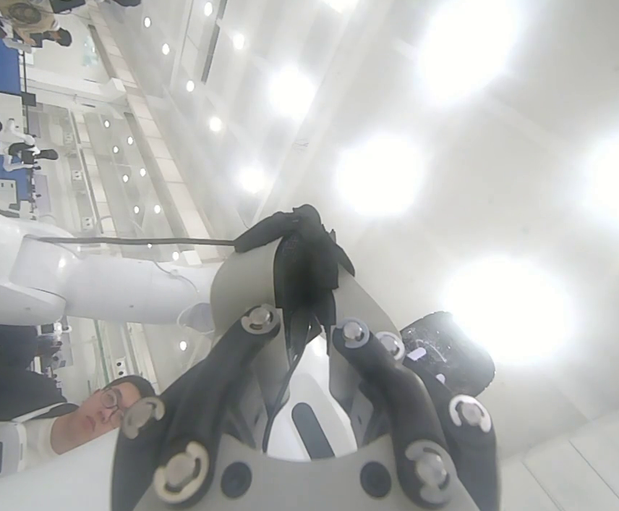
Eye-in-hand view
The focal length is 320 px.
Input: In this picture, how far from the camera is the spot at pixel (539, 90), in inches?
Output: approximately 145.5in
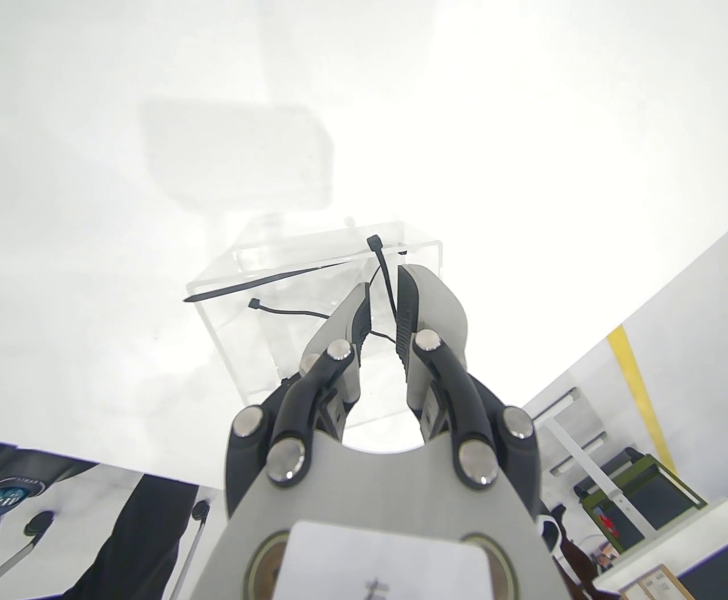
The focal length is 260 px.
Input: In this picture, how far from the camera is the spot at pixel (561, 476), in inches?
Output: approximately 70.4in
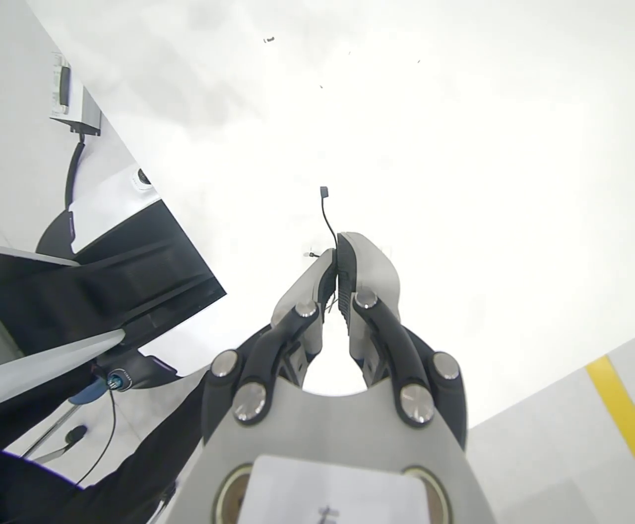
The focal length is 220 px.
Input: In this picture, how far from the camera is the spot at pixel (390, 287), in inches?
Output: approximately 3.9in
